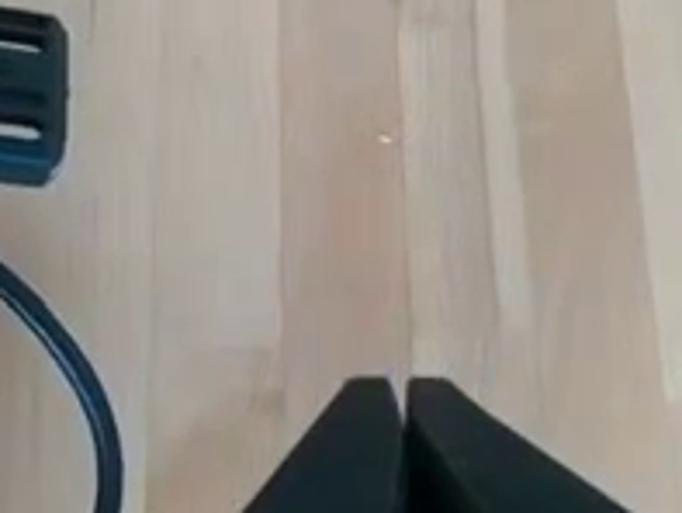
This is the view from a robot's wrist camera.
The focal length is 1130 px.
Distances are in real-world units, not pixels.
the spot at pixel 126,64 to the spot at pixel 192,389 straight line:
5 in
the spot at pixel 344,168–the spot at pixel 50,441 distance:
6 in
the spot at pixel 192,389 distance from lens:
16 in
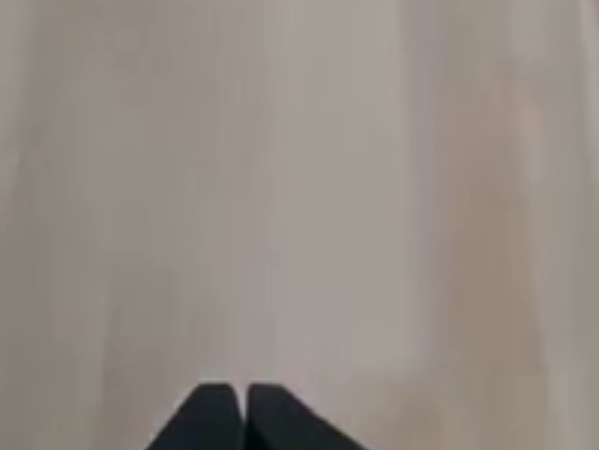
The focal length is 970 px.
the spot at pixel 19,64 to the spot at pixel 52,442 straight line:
8 in
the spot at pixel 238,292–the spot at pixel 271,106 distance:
4 in
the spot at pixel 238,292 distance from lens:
17 in
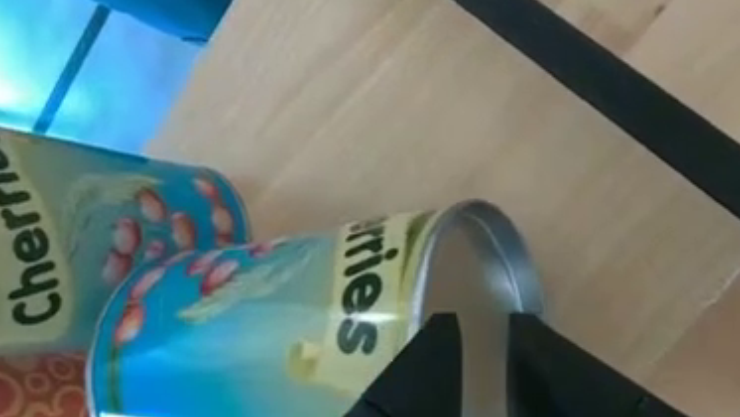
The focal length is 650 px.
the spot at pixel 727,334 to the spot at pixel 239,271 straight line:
9 in
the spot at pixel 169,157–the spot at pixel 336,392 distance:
7 in
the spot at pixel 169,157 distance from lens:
10 in
